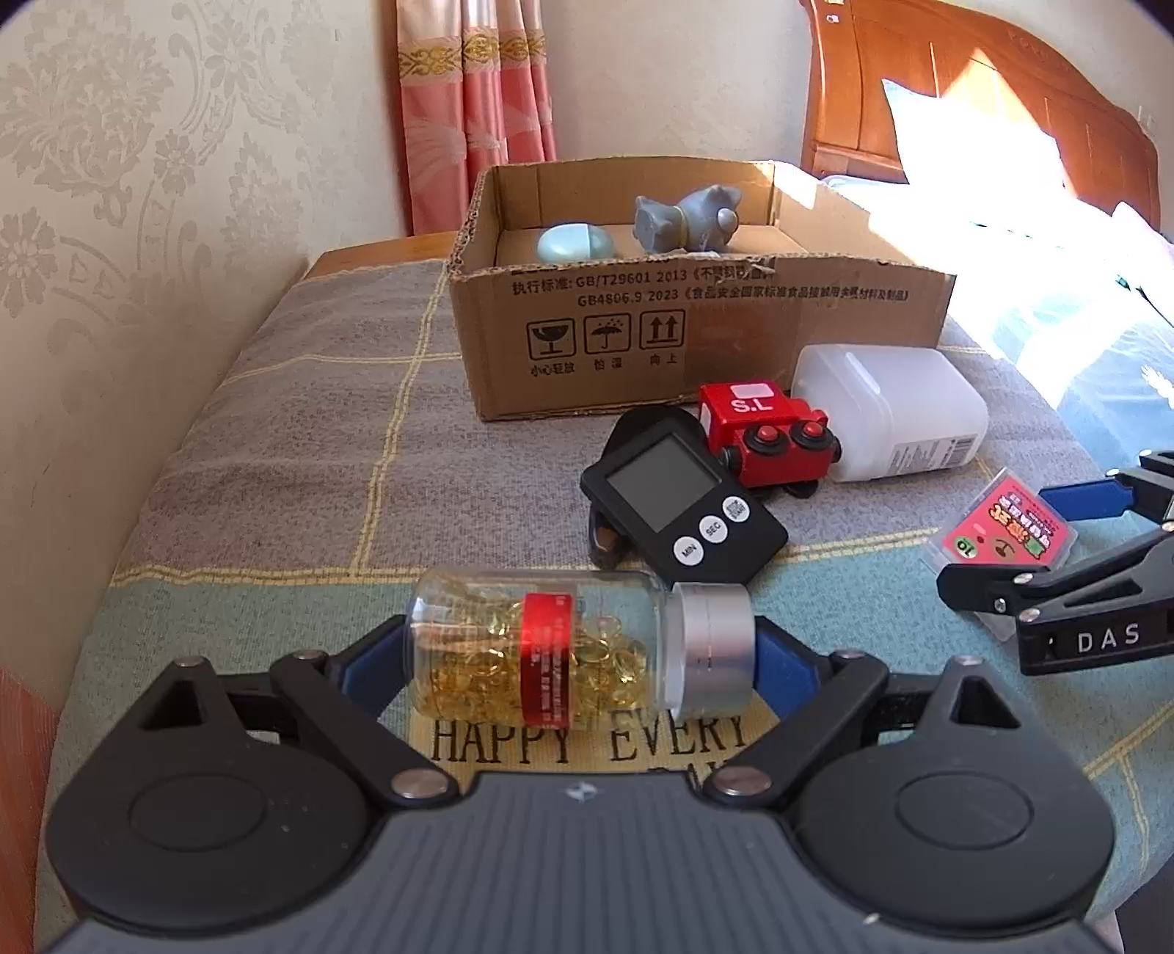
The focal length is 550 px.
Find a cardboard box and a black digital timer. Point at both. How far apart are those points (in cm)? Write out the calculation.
Cardboard box: at (585, 336), depth ≈ 22.9 cm
Black digital timer: at (658, 488), depth ≈ 20.0 cm
Offset across the image ≈ 7.1 cm
Depth offset = 22.9 - 20.0 = 2.9 cm
Distance = √(offset across the image² + depth offset²) = √(7.1² + 2.9²) = 7.7 cm
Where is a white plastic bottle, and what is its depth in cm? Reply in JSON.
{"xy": [902, 412], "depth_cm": 20.1}
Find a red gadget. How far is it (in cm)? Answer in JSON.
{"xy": [764, 435], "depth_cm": 20.3}
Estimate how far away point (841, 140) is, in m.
1.035
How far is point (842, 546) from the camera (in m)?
0.204
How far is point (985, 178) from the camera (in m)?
0.940
